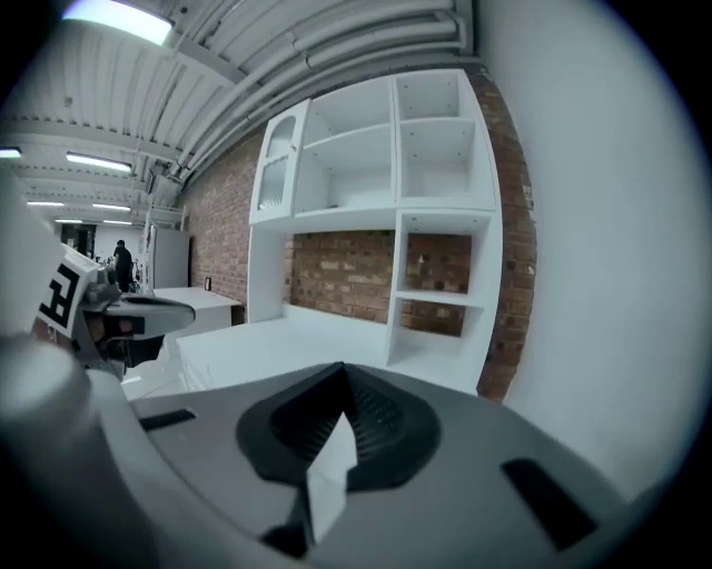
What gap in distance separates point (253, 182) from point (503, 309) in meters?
1.91

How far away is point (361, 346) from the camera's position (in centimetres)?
67.8

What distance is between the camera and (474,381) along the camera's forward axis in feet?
1.27

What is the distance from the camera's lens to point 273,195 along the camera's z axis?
0.68m

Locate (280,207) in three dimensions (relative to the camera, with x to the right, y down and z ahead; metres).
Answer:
(-0.291, -0.320, 0.644)

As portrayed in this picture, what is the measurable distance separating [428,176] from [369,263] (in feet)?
1.62

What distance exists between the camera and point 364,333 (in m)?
0.76

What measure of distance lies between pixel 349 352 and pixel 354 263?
446mm

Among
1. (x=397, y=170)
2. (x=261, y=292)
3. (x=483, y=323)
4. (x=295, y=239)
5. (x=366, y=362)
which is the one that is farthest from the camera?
(x=295, y=239)

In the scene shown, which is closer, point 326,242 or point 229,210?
point 326,242

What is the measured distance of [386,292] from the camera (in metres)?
0.80

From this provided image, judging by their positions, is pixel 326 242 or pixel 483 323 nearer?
pixel 483 323

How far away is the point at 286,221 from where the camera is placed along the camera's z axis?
2.273ft

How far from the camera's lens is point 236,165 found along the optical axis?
1.33m

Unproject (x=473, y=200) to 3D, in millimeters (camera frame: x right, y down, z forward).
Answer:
(344, -230, 379)

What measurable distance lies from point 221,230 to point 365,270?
1.58 meters

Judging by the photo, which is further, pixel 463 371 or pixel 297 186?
pixel 297 186

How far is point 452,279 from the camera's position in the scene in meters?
0.68

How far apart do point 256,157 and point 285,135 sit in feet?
2.81

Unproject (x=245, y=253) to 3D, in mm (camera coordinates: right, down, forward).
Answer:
(-870, -242, 1256)

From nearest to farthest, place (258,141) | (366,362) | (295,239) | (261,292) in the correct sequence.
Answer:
1. (366,362)
2. (261,292)
3. (295,239)
4. (258,141)

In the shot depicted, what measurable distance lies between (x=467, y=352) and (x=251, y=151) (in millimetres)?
2138

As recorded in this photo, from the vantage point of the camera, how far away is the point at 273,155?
677 mm
